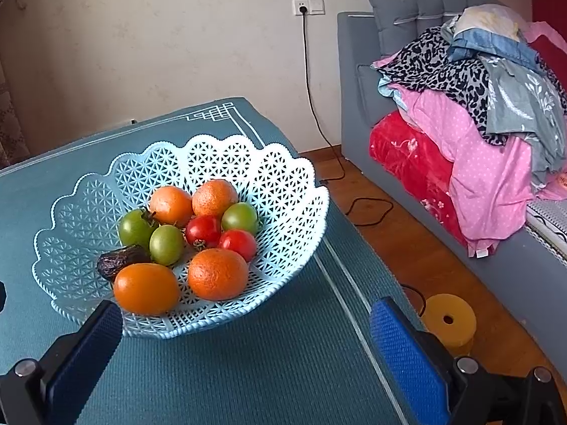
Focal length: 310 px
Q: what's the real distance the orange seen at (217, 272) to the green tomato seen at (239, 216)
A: ~6.6 cm
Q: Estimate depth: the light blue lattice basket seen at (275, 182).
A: ~26.5 cm
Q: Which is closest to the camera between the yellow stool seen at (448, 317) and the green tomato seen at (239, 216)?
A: the green tomato
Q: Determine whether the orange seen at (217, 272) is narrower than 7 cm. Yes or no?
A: yes
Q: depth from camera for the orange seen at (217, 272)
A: ~18.6 cm
